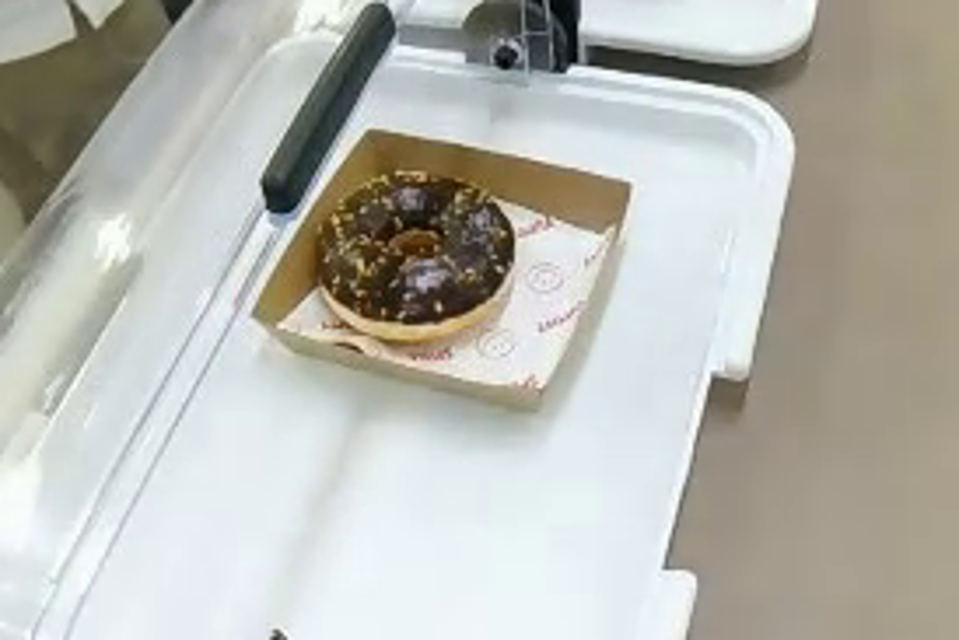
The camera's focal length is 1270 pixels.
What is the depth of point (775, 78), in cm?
69.5
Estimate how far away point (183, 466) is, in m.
0.532
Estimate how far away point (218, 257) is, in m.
0.398
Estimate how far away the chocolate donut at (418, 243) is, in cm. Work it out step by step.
Actual size ≈ 8.9 cm
Edge pixels: (321, 235), (510, 266)
Apparent size = √((510 - 321)² + (266 - 235)²) = 192 px
Depth = focal length · actual size / apparent size = 1270 · 8.9 / 192 = 58.9 cm
